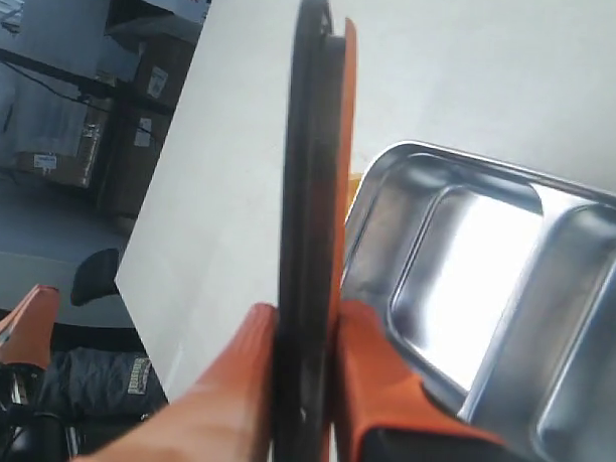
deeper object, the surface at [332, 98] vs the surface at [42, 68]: the surface at [42, 68]
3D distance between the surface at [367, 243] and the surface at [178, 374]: 0.419 m
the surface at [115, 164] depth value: 1.790 m
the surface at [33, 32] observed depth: 1.755 m
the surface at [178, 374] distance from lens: 0.667 m
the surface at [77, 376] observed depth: 0.906 m
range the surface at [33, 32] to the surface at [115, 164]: 0.545 m
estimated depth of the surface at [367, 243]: 0.354 m
